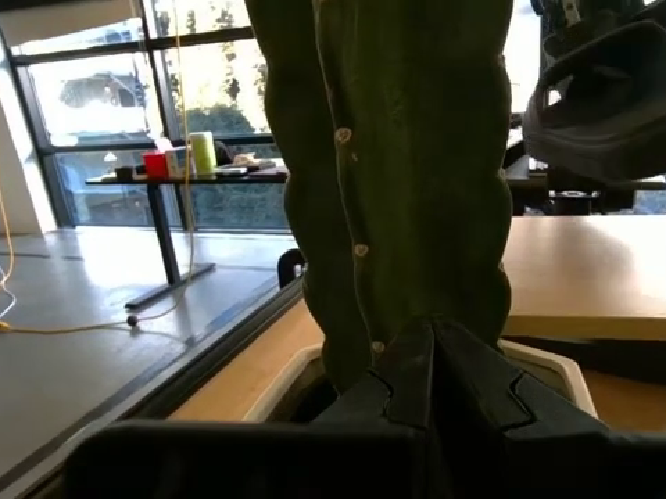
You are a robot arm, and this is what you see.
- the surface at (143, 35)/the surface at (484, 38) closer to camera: the surface at (484, 38)
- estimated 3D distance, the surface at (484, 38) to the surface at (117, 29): 15.6 ft
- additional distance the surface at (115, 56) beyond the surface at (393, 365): 13.3 ft
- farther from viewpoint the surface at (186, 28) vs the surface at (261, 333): the surface at (186, 28)
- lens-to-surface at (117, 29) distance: 13.3 ft
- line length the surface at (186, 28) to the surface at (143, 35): 1.5 ft
